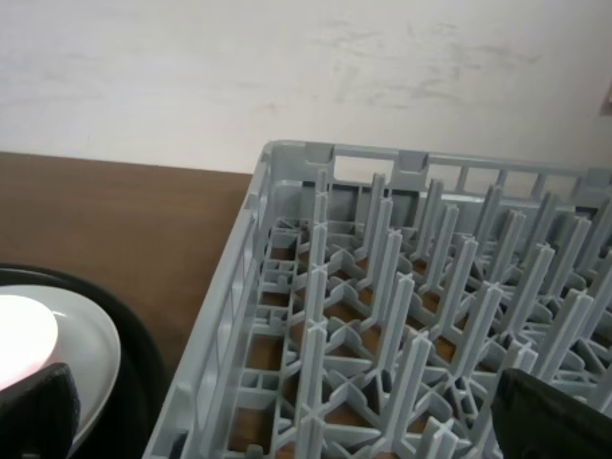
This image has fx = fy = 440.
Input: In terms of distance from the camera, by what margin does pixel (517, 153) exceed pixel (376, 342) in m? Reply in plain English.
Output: 0.266 metres more distance.
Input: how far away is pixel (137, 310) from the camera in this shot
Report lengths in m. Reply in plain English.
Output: Pixel (137, 310) sits about 0.363 metres away.
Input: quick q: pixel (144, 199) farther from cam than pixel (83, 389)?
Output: Yep.
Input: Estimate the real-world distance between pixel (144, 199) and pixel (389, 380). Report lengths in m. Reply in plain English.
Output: 0.380 metres
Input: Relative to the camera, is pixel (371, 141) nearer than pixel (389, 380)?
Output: Nope.
